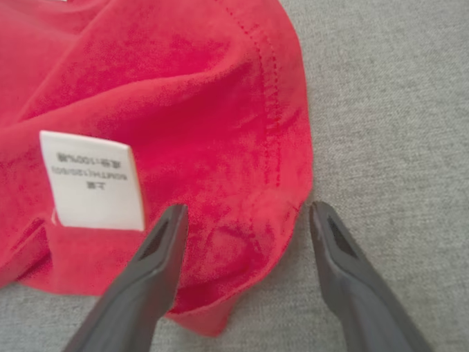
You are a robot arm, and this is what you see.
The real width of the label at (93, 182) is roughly 2.7 cm.
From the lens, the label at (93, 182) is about 10.1 cm away.
